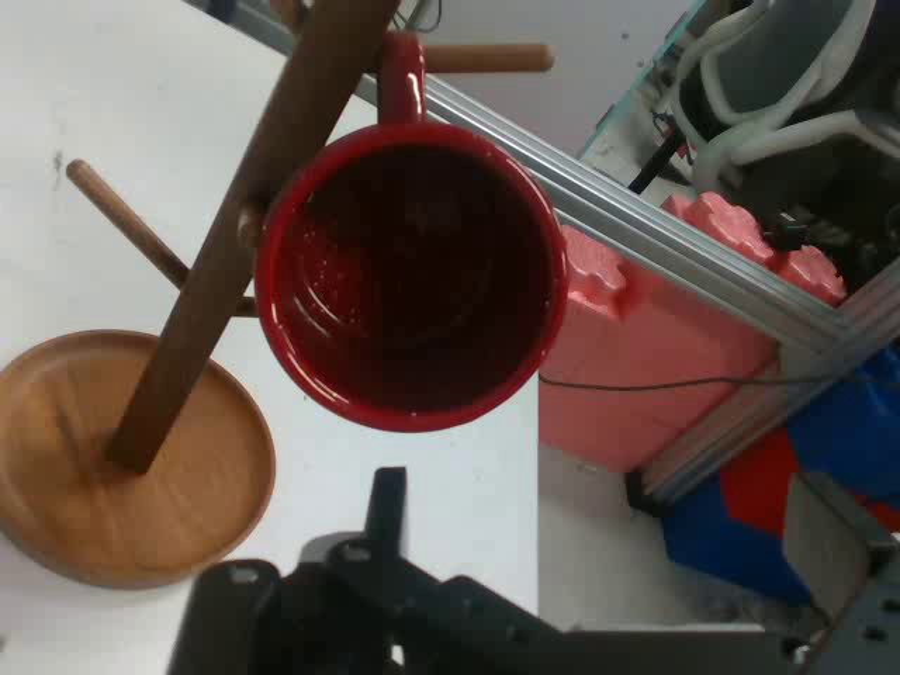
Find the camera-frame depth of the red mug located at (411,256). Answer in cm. approx. 35.2 cm
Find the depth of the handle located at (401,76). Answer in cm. approx. 27.9 cm
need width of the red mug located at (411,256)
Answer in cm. approx. 9.9 cm
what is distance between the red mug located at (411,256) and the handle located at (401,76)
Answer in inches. approx. 3.5 in
